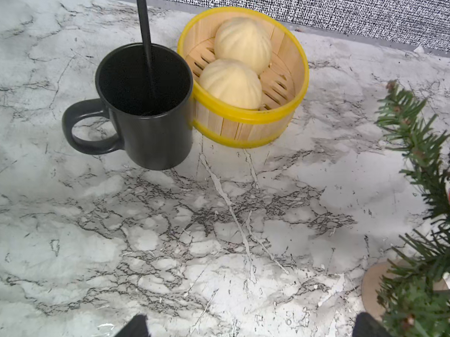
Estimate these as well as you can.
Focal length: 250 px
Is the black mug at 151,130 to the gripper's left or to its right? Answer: left
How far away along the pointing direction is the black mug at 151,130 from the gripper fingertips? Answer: 15 cm
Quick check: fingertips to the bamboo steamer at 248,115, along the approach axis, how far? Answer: 21 cm
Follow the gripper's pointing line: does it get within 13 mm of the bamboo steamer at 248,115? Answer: nope
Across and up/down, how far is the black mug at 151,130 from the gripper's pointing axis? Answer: left by 8 cm, up by 3 cm
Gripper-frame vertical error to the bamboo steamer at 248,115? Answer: up by 3 cm
